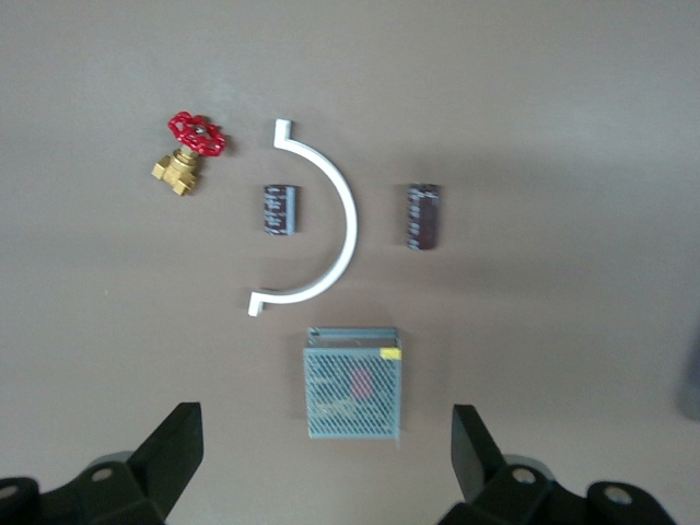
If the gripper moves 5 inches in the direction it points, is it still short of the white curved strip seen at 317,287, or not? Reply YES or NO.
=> YES.
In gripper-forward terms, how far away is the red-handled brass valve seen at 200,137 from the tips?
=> 0.226 metres.
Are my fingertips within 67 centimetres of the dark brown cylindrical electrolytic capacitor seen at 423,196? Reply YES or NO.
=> YES.
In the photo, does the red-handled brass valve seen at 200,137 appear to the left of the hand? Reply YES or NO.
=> YES.
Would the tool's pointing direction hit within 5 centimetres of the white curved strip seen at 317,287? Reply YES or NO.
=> YES.
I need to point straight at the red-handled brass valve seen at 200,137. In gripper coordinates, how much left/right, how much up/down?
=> 0.126 metres left, 0.159 metres up.
